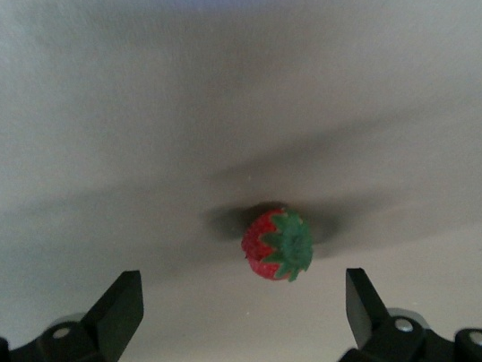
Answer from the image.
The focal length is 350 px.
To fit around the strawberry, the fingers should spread 3 centimeters.
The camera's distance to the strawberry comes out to 15 centimeters.
